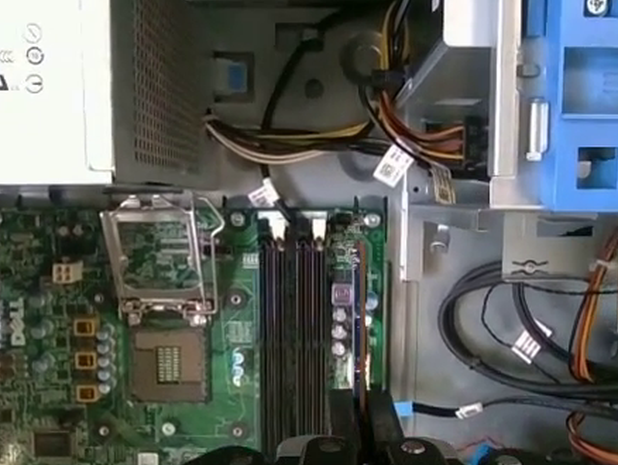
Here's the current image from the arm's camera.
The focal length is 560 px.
For this image, determine the depth of the spot at x=333, y=303. Use inches. Round it.
=> 12
How distant is the spot at x=195, y=445 from the spot at x=333, y=303 in inches? Round it.
=> 4
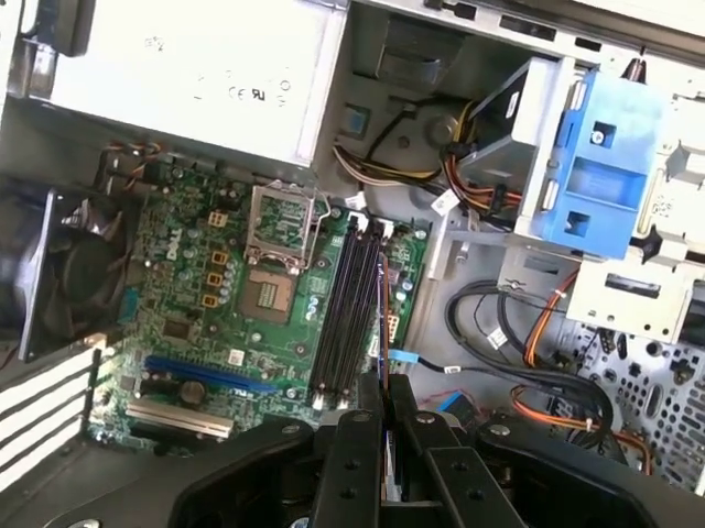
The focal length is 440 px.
For this image, determine the depth of the spot at x=202, y=393. Use inches. Round it.
=> 14
How distant is the spot at x=301, y=72 from the spot at x=658, y=494 in inches? Round it.
=> 8
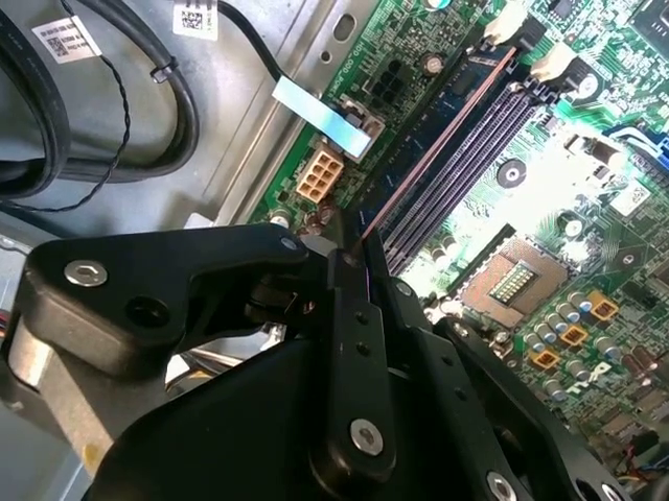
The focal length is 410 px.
For this image, determine the depth of the spot at x=638, y=235. Use inches. Round it.
=> 7
How distant is the spot at x=445, y=398 from the spot at x=440, y=234 in inches? Round it.
=> 4
